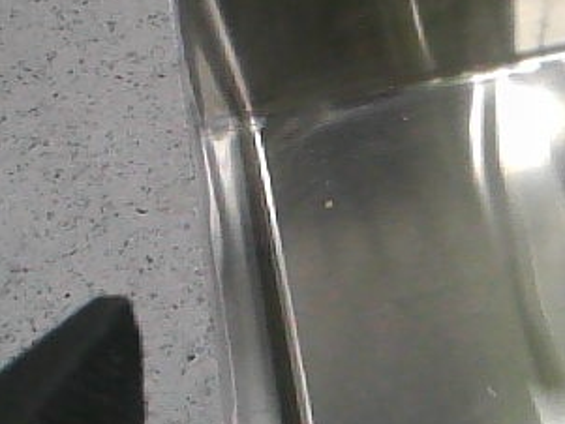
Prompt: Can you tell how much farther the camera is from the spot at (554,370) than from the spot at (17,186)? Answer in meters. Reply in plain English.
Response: by 0.149 meters

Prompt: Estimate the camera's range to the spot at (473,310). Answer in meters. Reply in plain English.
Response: Around 0.523 meters.

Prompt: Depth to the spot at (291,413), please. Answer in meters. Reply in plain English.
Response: The camera is 0.513 meters from the spot at (291,413).

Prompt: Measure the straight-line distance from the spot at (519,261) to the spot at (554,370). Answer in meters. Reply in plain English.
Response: Roughly 0.063 meters in a straight line.

